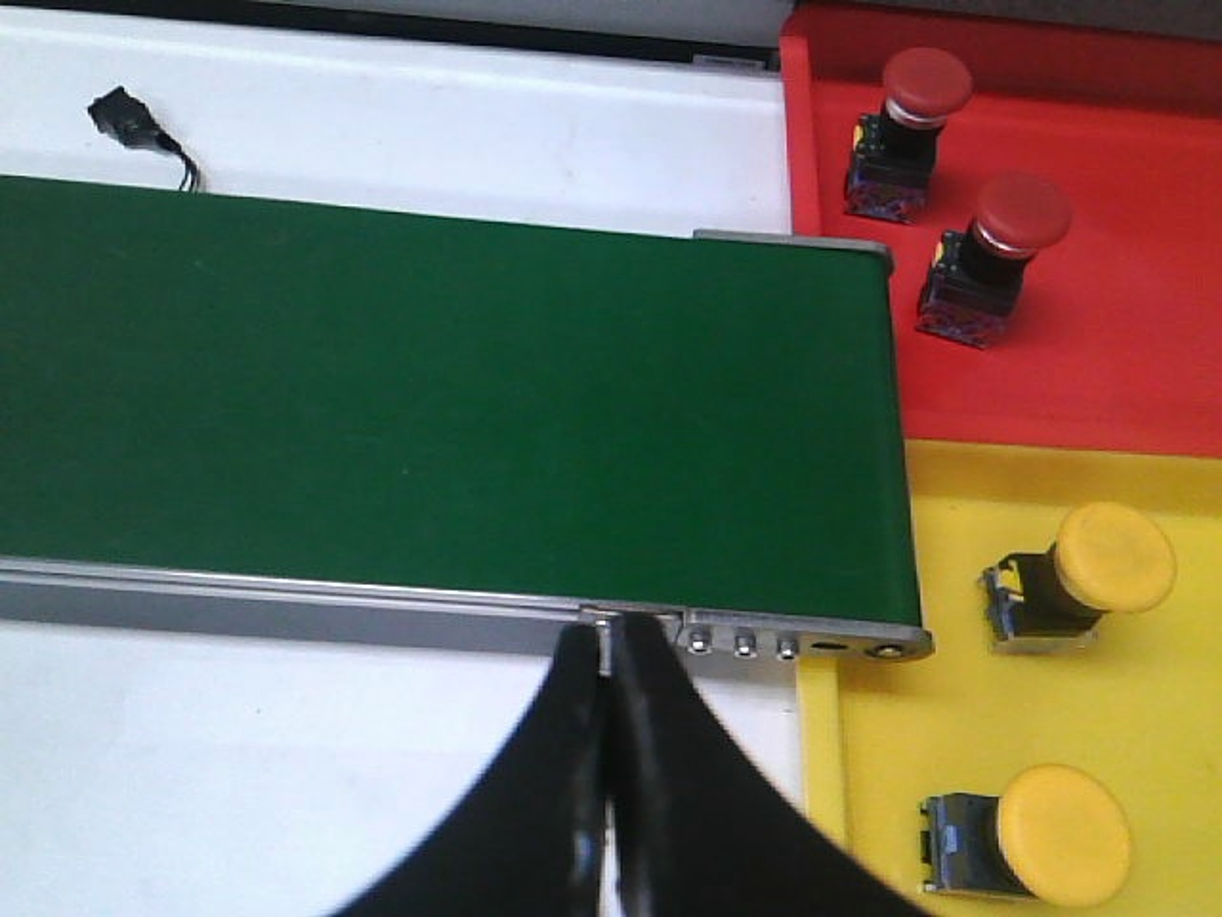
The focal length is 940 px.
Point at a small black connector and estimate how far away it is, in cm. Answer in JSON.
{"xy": [130, 121], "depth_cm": 45.1}
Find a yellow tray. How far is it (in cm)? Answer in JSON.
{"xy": [957, 763], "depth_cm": 34.5}
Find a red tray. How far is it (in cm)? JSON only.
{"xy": [1108, 268], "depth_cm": 45.9}
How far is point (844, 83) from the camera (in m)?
0.506
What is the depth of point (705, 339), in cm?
34.7
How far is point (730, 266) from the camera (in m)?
0.362
